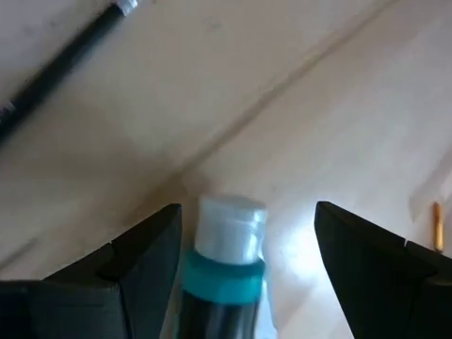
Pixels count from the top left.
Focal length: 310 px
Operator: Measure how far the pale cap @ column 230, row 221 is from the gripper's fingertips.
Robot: 1.0 centimetres.
